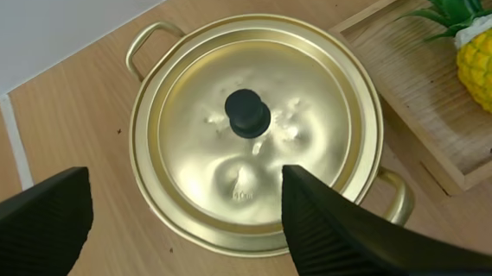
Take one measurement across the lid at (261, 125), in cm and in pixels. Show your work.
True span: about 16.8 cm
Endpoints: (149, 202), (357, 61)
Span in the image = sqrt((357 - 149)^2 + (202 - 61)^2) = 251 px
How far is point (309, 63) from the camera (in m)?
0.240
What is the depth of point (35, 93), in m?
0.366
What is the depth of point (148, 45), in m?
0.360
